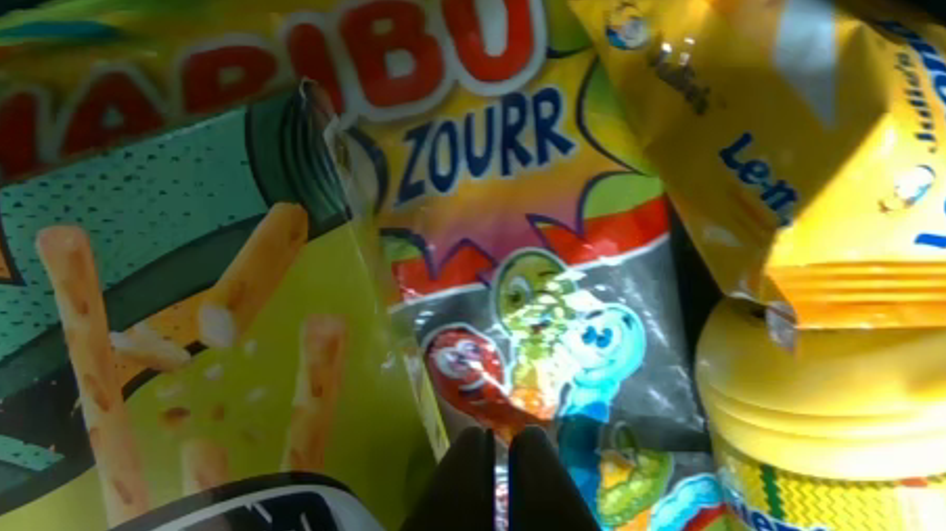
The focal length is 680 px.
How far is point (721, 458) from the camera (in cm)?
12.7
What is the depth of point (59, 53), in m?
0.110
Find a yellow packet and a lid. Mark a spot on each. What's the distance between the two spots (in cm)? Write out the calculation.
Yellow packet: at (823, 116), depth ≈ 9.4 cm
Lid: at (890, 402), depth ≈ 10.1 cm
Difference in the image plane ≈ 4.4 cm
Depth difference = 10.1 − 9.4 = 0.7 cm
Distance = √(difference in the image plane² + depth difference²) = √(4.4² + 0.7²) = 4.5 cm
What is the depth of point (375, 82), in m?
0.123
